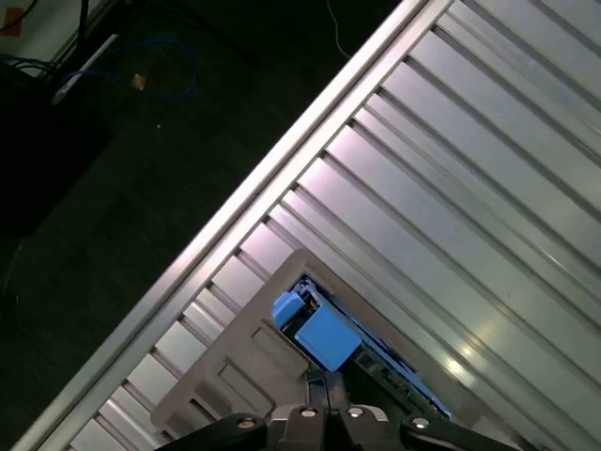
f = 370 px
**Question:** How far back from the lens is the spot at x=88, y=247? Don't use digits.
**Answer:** One hundred fifteen centimetres.

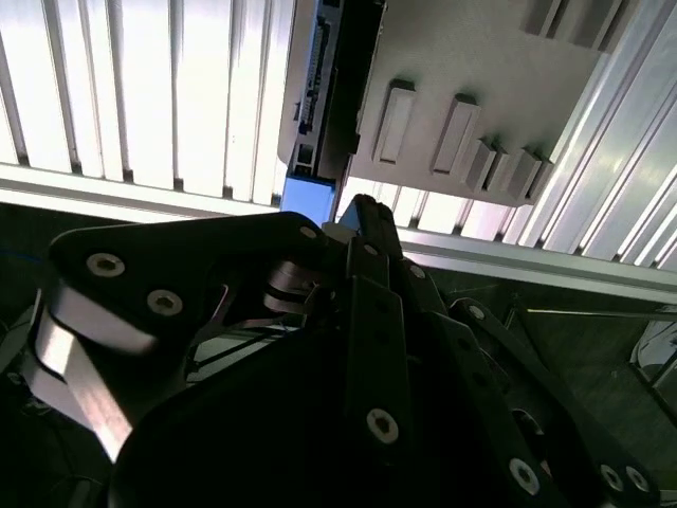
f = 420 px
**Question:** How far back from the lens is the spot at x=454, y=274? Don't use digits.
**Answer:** One hundred thirty-nine centimetres.

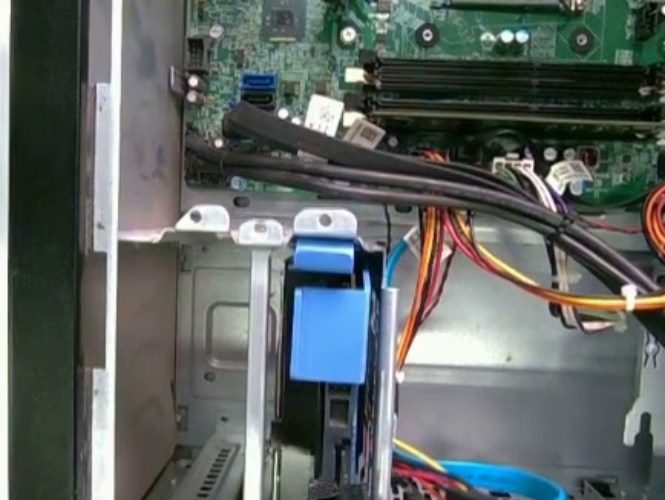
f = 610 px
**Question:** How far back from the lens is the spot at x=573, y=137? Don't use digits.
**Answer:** Twenty-nine centimetres.

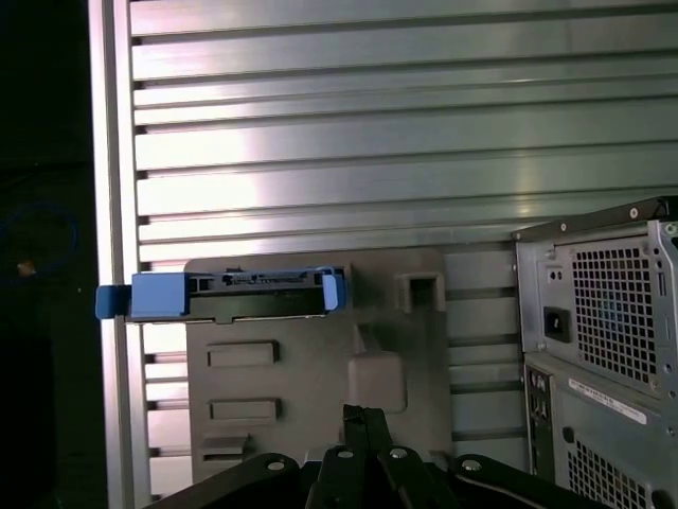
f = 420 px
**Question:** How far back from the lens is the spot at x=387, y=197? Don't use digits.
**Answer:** Thirty-six centimetres.

